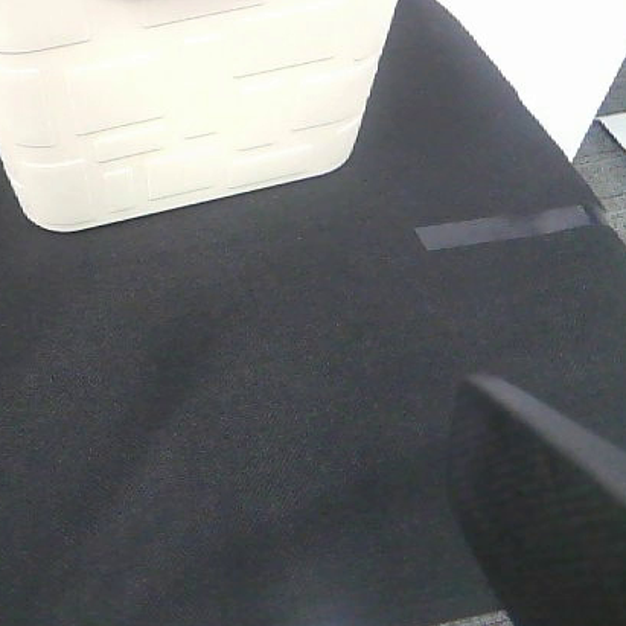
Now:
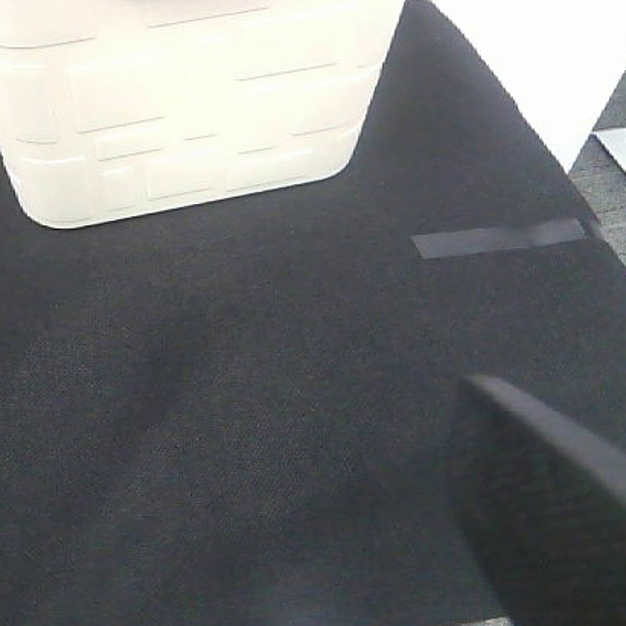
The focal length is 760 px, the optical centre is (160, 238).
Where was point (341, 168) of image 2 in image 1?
[342, 162]
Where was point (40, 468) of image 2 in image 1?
[49, 471]
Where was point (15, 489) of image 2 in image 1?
[25, 493]
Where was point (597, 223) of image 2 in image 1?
[602, 209]
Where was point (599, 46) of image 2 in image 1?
[599, 31]
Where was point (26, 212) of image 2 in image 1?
[28, 216]
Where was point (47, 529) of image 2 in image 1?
[58, 532]
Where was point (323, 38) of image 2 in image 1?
[319, 33]
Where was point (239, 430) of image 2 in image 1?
[247, 427]
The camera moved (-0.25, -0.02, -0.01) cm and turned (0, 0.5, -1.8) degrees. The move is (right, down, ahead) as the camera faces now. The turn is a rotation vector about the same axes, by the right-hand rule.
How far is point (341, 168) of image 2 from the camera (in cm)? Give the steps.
Match in image 1: (342, 162)
Lens distortion: small
Without the rotation = (342, 162) rotated by (0, -0.5, 1.8) degrees = (337, 168)
Shift in x = 337 - 341 = -4 px, too small to triangulate
Depth ~ 50.3 cm
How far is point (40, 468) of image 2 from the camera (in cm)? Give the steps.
Match in image 1: (49, 471)
Lens distortion: small
Without the rotation = (49, 471) rotated by (0, -0.5, 1.8) degrees = (35, 468)
Shift in x = 35 - 40 = -5 px, too small to triangulate
Depth ~ 37.8 cm
